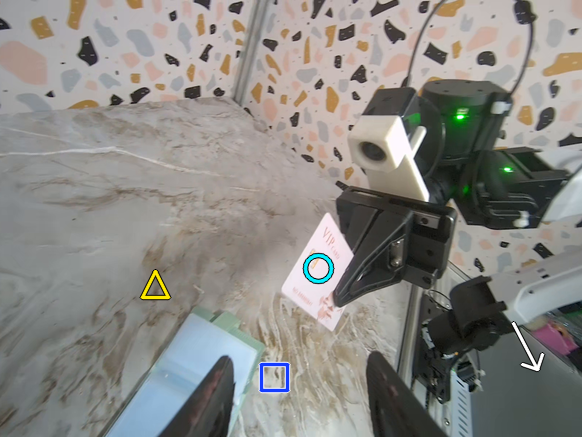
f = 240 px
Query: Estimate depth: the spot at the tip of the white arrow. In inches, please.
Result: ~21.7 inches
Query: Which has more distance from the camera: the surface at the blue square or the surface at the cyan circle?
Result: The surface at the blue square
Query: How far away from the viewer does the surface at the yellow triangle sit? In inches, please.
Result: ~12.6 inches
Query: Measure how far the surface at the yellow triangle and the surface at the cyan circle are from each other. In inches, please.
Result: ~10.2 inches
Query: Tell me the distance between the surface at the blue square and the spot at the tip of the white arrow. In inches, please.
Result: ~26.6 inches
